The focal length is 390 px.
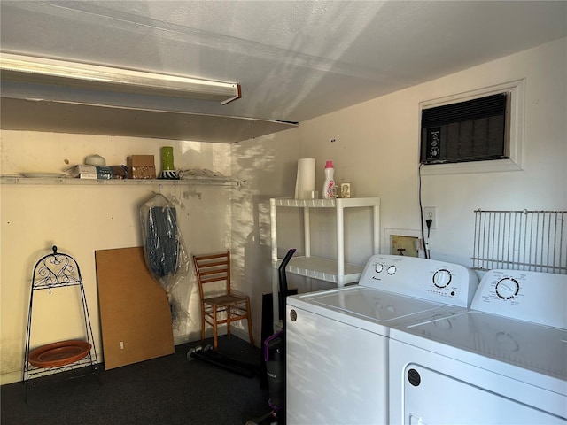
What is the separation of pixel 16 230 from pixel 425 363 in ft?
10.3

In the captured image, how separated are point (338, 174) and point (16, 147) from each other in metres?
2.54

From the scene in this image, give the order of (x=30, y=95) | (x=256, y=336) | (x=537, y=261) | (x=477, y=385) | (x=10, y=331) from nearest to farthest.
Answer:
1. (x=477, y=385)
2. (x=537, y=261)
3. (x=30, y=95)
4. (x=10, y=331)
5. (x=256, y=336)

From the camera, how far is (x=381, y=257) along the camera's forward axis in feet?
7.20

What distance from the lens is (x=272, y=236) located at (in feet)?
9.02

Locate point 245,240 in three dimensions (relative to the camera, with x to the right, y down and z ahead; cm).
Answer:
(-38, 28, 388)

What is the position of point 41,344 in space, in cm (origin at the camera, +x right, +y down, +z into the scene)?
(-196, 107, 314)

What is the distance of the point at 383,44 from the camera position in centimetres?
157

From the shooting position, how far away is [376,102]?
239cm

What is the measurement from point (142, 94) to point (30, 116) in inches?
41.2

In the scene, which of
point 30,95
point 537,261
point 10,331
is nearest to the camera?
point 537,261

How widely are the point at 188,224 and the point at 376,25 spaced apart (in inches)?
113

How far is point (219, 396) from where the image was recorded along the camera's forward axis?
9.14 ft

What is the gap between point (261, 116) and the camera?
2818mm

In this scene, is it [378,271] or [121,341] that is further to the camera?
[121,341]

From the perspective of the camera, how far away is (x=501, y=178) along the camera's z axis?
178 centimetres

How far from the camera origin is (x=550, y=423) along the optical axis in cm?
104

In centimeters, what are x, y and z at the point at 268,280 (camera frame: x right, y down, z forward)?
(-13, 63, 358)

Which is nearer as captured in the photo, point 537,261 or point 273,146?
point 537,261

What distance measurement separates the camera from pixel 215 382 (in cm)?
298

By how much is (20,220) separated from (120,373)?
147cm

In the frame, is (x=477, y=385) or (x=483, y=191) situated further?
(x=483, y=191)

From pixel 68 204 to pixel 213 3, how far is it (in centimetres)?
268
